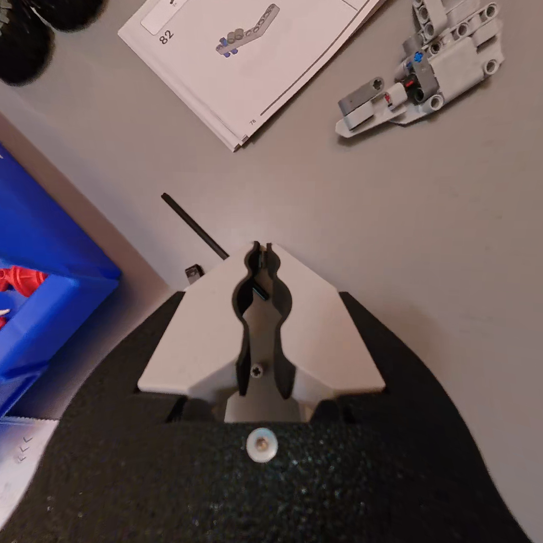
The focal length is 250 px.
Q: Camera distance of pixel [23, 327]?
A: Roughly 0.112m from the viewpoint.
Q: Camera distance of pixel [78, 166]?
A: Roughly 0.173m from the viewpoint.
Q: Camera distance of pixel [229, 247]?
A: Roughly 0.157m from the viewpoint.
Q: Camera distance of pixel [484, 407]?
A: Roughly 0.135m from the viewpoint.
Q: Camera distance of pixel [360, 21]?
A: Roughly 0.150m from the viewpoint.
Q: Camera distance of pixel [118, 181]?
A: Roughly 0.169m from the viewpoint.
